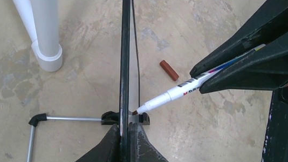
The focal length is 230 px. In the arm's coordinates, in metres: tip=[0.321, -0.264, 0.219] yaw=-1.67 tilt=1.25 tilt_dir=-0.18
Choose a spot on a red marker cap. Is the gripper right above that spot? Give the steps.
Red marker cap: pixel (169, 71)
Where the gripper would land: (100, 160)
Offset right in the picture ≈ 0.108 m
Offset up in the picture ≈ 0.150 m
Picture right, in the arm's axes = (cos(yaw), sin(yaw)) = (cos(-1.67), sin(-1.67)) = (-0.099, -0.995)
Picture up, in the arm's axes = (-sin(yaw), cos(yaw)) = (0.995, -0.099)
Move = offset right × picture right + offset up × picture up = 0.108 × (-0.099, -0.995) + 0.150 × (0.995, -0.099) = (0.139, -0.122) m
New position = tip + move = (0.321, -0.264) + (0.139, -0.122) = (0.460, -0.386) m
Distance to move = √(0.139² + (-0.122)²) = 0.185 m
Lined up (within 0.02 m)? 0.185 ≥ 0.02, so no
